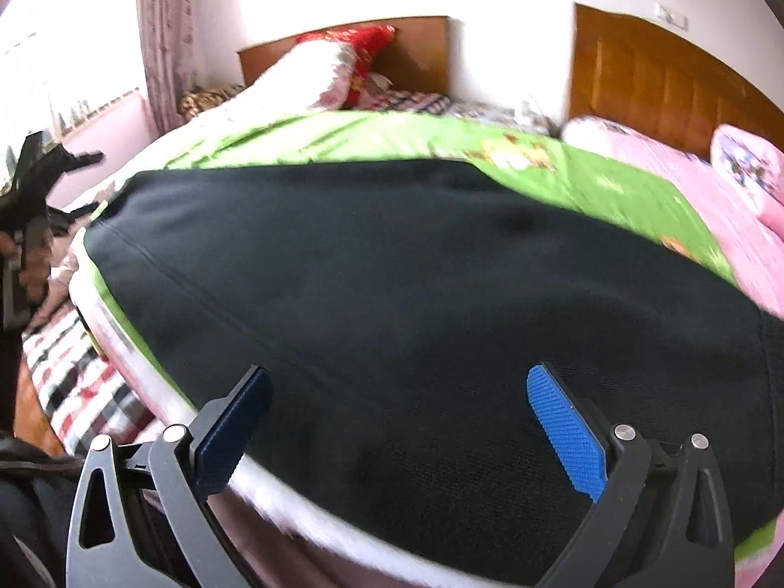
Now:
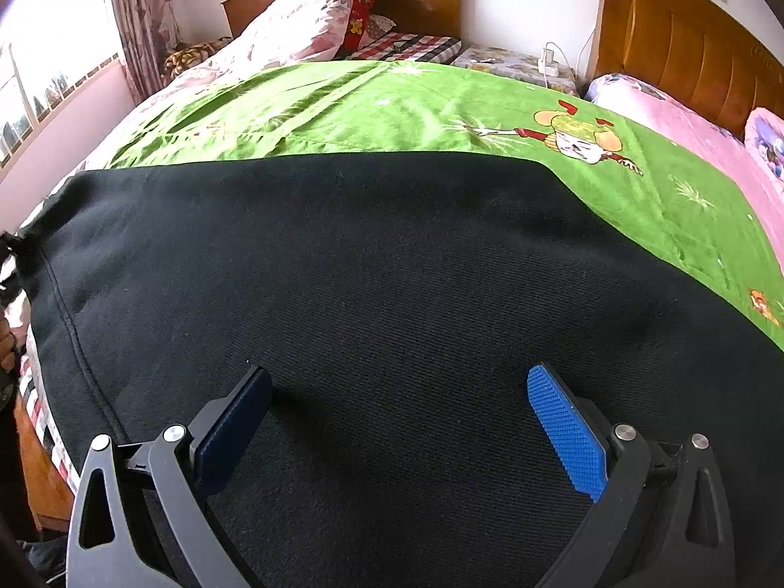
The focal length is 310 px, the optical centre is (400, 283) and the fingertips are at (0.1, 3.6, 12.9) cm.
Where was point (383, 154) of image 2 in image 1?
[377, 162]
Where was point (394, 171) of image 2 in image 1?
[384, 170]
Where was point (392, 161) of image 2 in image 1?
[384, 165]
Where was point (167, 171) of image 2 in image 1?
[221, 172]
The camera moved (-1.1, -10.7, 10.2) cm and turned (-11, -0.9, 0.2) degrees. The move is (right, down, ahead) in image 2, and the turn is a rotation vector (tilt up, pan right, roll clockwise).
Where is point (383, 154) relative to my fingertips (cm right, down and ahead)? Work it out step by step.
Match in image 1: (377, 162)
Lens distortion: too large to triangulate
Estimated depth: about 17.3 cm
Right of the camera: about -1.0 cm
Down from the camera: about -7.7 cm
From the fingertips = (right, down, depth) - fingertips = (-1.0, -7.7, 17.3) - (0.1, 3.6, 12.9) = (-1.1, -11.3, 4.4) cm
Between the fingers? no
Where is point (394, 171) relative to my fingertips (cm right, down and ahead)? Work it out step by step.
Match in image 1: (384, 170)
Lens distortion: too large to triangulate
Estimated depth: about 16.5 cm
Right of the camera: about -0.3 cm
Down from the camera: about -6.3 cm
From the fingertips = (right, down, depth) - fingertips = (-0.3, -6.3, 16.5) - (0.1, 3.6, 12.9) = (-0.4, -9.9, 3.6) cm
Between the fingers? no
